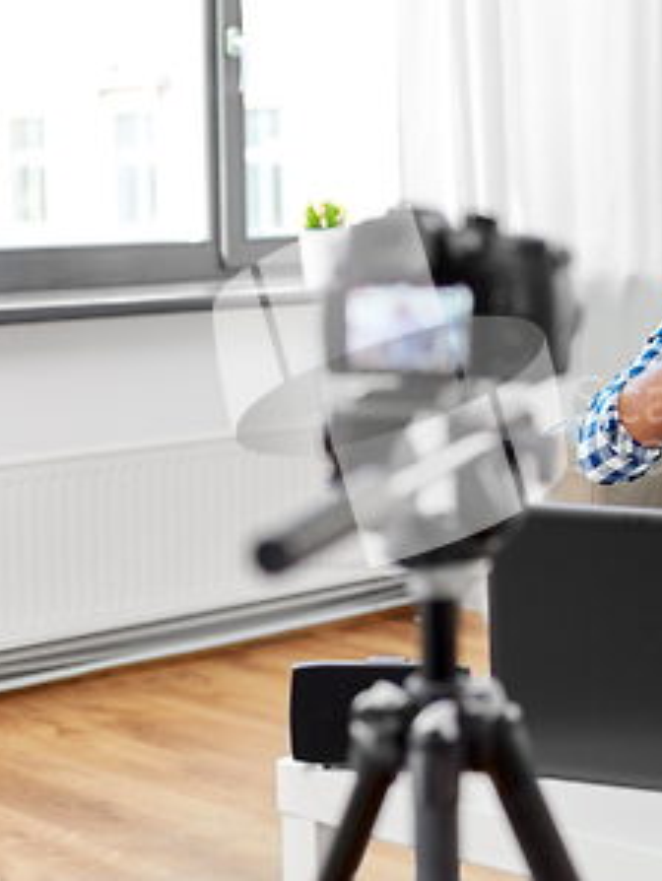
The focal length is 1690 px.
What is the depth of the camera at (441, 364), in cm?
66.5
